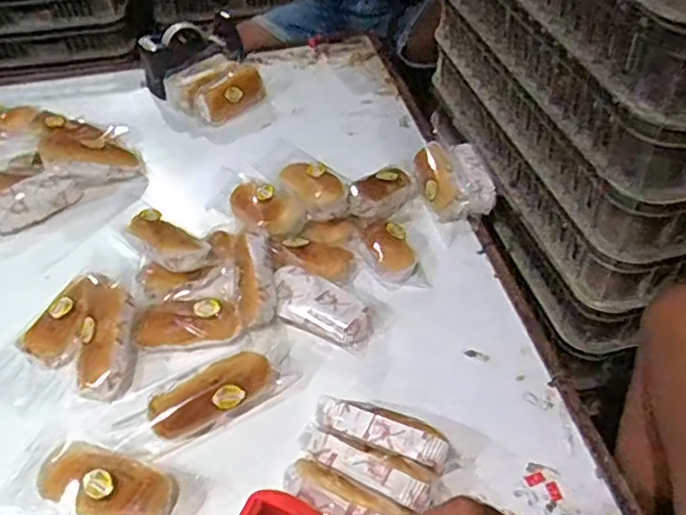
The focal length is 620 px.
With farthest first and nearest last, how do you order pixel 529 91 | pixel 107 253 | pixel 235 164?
pixel 235 164
pixel 107 253
pixel 529 91

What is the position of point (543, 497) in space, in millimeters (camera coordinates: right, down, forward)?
(217, 260, 658)

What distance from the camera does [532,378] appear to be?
75.7 cm

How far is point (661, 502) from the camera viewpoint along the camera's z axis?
60.0 cm

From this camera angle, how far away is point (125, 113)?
128.7 centimetres

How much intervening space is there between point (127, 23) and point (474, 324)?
1372 mm

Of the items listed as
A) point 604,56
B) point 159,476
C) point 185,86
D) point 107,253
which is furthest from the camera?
point 185,86

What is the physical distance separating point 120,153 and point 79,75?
41.0 cm

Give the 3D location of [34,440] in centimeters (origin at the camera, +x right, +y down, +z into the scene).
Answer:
(-35.6, 21.1, 72.8)

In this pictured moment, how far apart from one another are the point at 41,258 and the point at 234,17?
37.05 inches

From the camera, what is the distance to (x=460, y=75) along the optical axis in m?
1.019

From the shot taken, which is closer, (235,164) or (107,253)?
(107,253)

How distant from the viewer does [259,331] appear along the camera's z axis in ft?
2.597

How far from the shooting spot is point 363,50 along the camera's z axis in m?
1.381

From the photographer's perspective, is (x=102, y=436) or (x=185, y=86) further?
(x=185, y=86)

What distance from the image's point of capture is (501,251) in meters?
0.907

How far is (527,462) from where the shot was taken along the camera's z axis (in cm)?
69.0

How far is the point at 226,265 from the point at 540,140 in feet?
1.471

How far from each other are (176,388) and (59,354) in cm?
19.4

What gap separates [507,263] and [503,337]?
136 millimetres

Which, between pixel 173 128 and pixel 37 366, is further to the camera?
pixel 173 128

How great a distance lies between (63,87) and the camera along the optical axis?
1356 mm

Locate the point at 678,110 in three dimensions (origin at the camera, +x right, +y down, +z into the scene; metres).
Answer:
(0.306, -0.134, 0.552)
